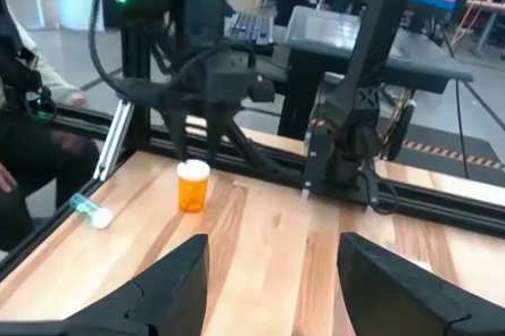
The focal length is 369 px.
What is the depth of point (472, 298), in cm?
6.7
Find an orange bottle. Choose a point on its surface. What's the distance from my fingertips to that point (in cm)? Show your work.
Where the fingertips would meet: pixel (276, 248), depth ≈ 10.9 cm
Orange bottle: pixel (194, 188), depth ≈ 52.0 cm
Forward = object depth - fingertip depth = 52.0 - 10.9 = 41.1 cm
Right of the fingertips ≈ -7.7 cm
Down from the fingertips ≈ -1.6 cm
Straight-line distance = √(forward² + right² + down²) = √(41.1² + (-7.7)² + (-1.6)²) = 41.8 cm
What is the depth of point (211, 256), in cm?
47.5
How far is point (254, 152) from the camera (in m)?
0.625
